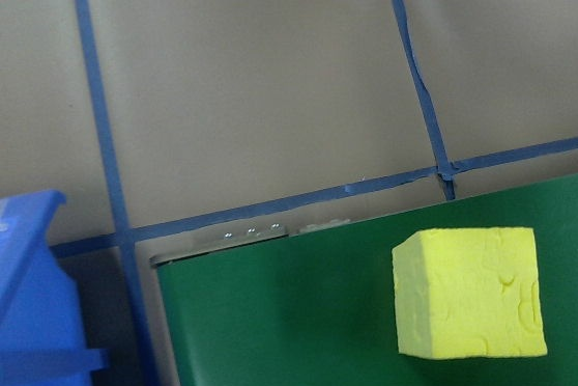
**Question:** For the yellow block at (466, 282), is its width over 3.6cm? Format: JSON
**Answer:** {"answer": true}

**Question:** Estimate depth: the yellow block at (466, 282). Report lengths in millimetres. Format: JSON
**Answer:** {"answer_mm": 222}

